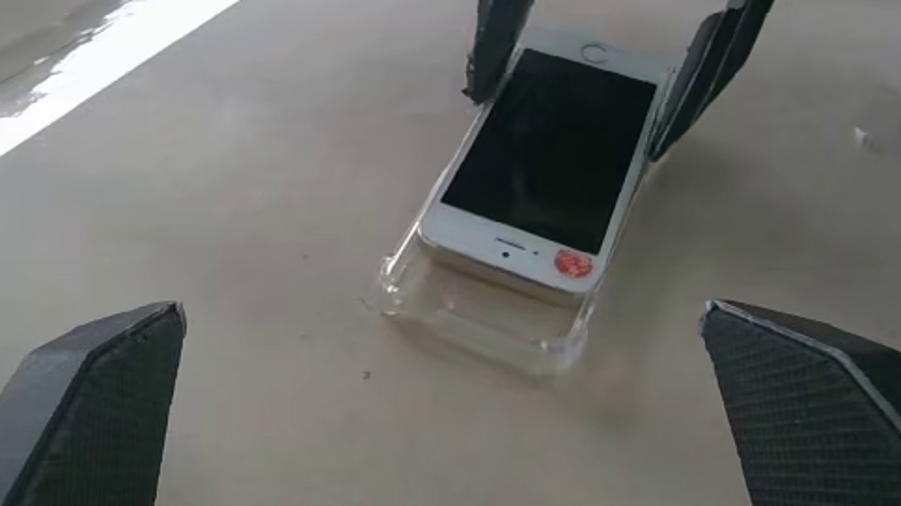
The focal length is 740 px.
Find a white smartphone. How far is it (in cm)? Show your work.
Pixel: (532, 202)
Edges: (473, 127), (635, 190)
Apparent size = √((635 − 473)² + (190 − 127)²) = 174 px
True size ≈ 5.7 cm
Distance = focal length × true size / apparent size = 740 × 5.7 / 174 = 24.2 cm
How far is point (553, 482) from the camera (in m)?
0.167
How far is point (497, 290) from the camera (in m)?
0.212
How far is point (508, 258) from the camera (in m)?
0.211
